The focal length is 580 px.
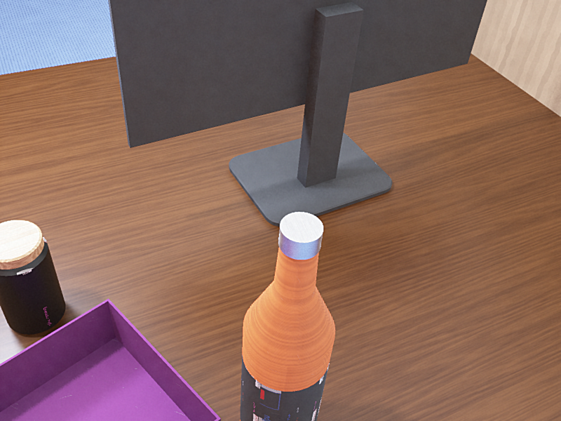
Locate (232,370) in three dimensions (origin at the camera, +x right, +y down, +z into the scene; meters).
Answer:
(-0.054, 0.180, 0.655)

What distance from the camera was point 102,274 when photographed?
745mm

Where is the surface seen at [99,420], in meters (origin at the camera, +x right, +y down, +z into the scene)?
(-0.187, 0.216, 0.600)

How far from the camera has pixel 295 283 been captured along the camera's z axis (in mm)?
418

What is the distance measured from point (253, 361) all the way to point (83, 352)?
268 mm

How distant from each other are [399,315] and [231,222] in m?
0.267

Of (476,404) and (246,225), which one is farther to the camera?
(246,225)

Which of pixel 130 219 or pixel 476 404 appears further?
pixel 130 219

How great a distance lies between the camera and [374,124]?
103.6cm

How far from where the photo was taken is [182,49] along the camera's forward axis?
0.661 m

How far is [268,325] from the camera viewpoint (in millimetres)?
446

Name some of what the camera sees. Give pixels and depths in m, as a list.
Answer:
- bottle [288,332]: 0.441 m
- jar [28,279]: 0.610 m
- monitor [279,69]: 0.748 m

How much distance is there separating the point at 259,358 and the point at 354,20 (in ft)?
1.490

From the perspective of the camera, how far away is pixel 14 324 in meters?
0.657

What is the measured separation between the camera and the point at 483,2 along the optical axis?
2.807ft

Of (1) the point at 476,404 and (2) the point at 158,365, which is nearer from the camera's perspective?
(2) the point at 158,365

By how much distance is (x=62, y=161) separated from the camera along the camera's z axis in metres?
0.905

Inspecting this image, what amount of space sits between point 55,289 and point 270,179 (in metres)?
0.362
